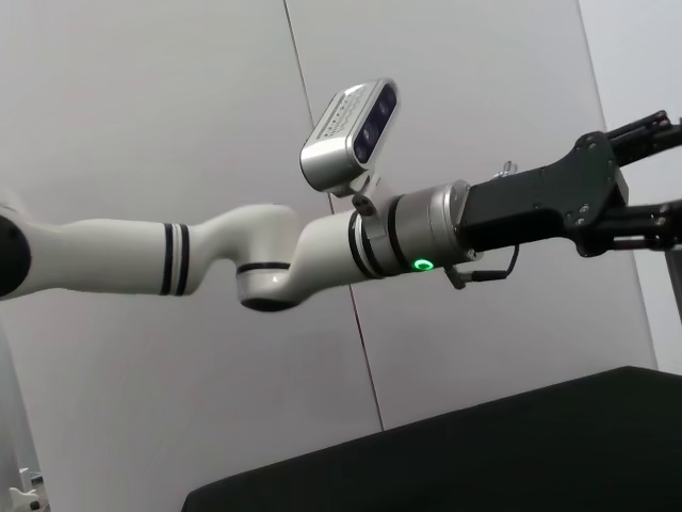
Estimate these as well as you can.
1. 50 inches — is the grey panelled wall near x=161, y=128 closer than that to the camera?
Yes.
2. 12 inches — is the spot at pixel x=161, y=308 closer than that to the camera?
No.
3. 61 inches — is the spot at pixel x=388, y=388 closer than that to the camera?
Yes.
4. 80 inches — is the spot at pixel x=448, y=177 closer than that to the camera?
Yes.
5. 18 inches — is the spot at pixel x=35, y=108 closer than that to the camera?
No.
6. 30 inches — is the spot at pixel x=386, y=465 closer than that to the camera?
Yes.
